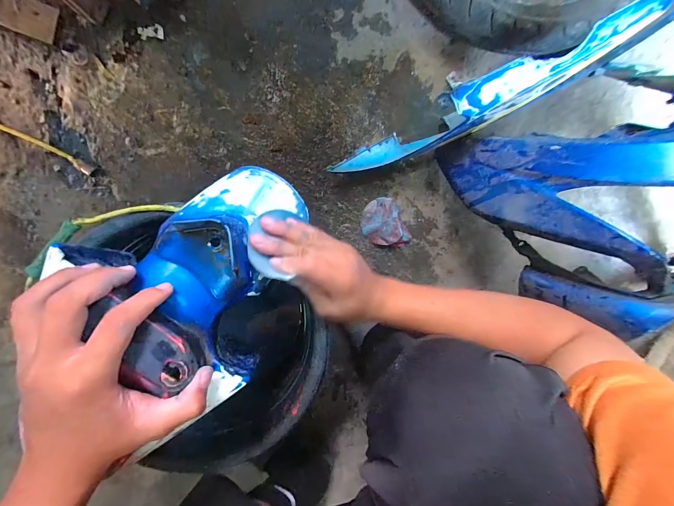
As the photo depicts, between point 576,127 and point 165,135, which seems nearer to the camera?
point 165,135

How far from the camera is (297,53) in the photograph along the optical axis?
21.78 inches

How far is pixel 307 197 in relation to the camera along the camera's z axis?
0.59 metres

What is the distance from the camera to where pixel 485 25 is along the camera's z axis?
0.51 m

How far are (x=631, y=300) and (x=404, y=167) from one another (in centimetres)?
39.0

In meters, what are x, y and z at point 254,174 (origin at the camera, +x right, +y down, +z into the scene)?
(-0.091, -0.087, 0.324)

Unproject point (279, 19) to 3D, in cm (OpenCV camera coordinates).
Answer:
(-10.6, -43.2, 54.3)

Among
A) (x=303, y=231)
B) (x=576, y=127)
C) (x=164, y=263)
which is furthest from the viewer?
(x=576, y=127)

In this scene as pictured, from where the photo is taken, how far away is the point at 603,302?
1.257 ft

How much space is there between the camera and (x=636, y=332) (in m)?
0.36

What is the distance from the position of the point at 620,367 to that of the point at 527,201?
246mm

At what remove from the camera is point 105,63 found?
538 millimetres

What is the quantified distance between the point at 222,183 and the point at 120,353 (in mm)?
176

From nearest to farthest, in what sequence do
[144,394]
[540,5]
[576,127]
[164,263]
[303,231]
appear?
[144,394] < [164,263] < [303,231] < [540,5] < [576,127]

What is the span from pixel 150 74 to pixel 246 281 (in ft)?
1.71

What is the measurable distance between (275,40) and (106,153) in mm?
389

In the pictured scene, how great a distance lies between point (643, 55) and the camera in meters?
0.62

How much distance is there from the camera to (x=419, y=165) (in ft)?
1.90

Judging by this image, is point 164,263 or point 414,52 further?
point 414,52

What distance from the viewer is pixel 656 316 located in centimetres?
34.5

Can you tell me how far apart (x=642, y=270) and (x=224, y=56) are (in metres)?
0.72

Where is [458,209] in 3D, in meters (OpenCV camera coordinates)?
(0.248, -0.088, 0.597)

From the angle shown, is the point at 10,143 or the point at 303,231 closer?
the point at 303,231
